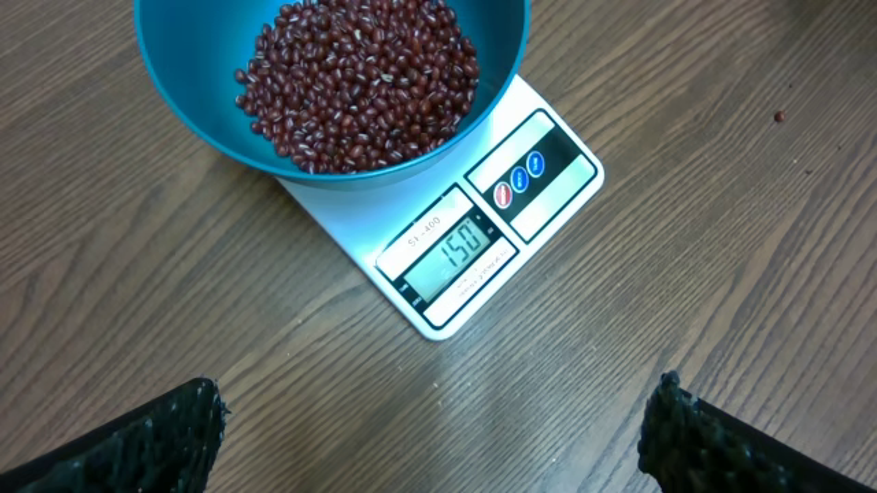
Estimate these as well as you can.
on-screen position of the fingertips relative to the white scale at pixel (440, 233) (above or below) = below
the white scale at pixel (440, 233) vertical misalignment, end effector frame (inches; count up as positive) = -1.3
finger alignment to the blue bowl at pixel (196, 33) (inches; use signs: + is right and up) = [-4.7, 2.8]
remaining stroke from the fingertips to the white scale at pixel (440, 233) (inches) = 6.5
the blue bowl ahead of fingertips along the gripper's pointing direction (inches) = 6.6
